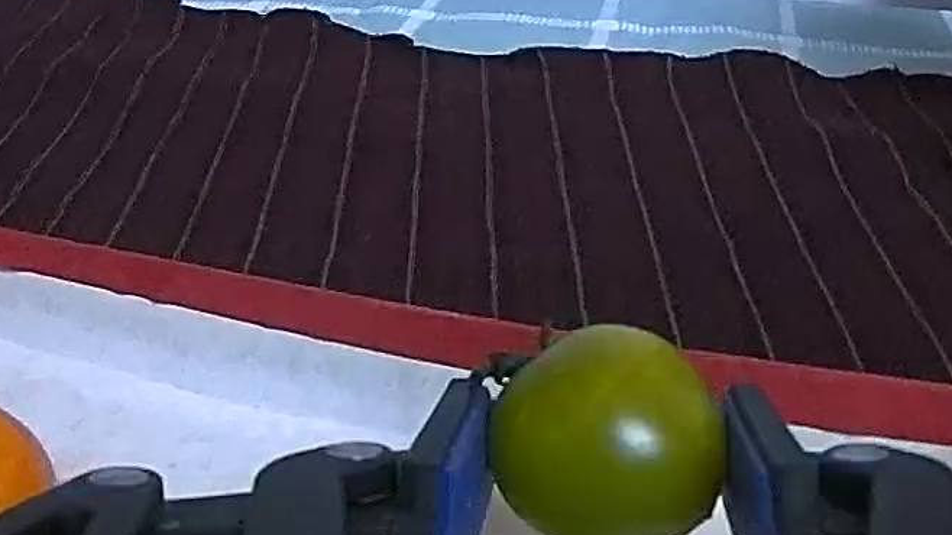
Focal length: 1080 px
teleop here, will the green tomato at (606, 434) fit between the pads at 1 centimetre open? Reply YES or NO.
NO.

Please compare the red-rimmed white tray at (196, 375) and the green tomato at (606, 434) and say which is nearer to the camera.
The green tomato.

